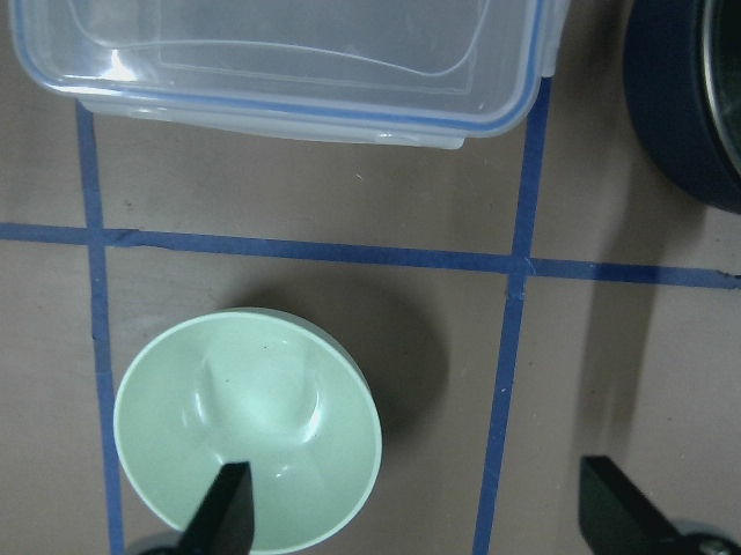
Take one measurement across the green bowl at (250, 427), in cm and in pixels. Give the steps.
Actual size ≈ 13.4 cm
Edge pixels: (114, 431), (380, 431)
Apparent size = 380 − 114 = 266 px
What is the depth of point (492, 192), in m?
0.284
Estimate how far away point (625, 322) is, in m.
0.295
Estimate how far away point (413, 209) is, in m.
0.289
